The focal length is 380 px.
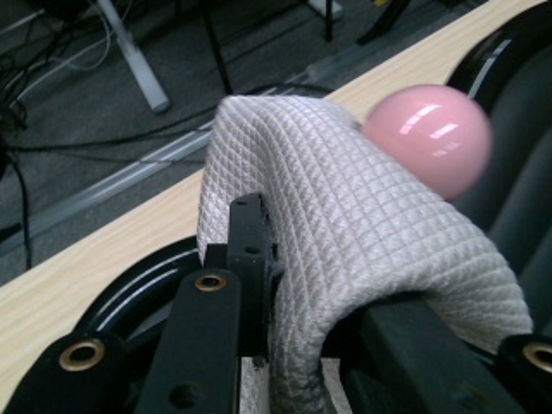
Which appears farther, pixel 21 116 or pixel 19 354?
pixel 21 116

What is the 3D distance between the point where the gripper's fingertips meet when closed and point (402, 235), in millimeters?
46

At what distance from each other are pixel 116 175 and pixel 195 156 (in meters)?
0.284

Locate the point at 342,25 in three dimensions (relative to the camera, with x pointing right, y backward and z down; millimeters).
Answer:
(245, -1424, -682)

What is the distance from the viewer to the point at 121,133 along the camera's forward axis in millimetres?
1329

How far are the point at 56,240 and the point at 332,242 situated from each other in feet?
4.241

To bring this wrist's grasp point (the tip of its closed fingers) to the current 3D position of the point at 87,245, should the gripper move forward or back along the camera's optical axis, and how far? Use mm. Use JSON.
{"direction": "forward", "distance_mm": 279}

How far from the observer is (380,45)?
4.427 feet

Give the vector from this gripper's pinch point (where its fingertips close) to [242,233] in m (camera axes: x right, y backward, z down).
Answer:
(-0.008, 0.024, -0.001)

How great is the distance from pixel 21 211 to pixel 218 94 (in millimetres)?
806

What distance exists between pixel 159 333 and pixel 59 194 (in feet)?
4.516

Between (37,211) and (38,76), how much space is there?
2.350ft

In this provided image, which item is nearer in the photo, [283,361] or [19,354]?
[283,361]

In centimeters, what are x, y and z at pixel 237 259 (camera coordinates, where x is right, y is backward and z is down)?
(-0.9, -8.1, 1.1)

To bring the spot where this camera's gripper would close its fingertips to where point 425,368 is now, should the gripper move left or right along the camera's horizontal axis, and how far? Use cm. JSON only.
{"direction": "right", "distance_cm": 2.2}

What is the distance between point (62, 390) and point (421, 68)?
487 millimetres

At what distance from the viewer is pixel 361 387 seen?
0.070 m

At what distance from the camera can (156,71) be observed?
57.57 inches

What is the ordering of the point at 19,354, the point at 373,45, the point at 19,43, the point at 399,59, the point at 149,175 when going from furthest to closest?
the point at 19,43 → the point at 373,45 → the point at 149,175 → the point at 399,59 → the point at 19,354

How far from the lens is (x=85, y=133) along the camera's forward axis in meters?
1.353

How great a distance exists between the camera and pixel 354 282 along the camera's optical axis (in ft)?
0.230

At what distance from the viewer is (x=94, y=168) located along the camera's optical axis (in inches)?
49.99

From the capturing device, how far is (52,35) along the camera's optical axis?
1.678m

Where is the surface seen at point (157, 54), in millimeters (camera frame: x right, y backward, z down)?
(-491, -1513, -634)

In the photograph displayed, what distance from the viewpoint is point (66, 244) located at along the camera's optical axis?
1137mm

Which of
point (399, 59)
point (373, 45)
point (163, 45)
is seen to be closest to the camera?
point (399, 59)

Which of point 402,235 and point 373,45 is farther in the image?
point 373,45
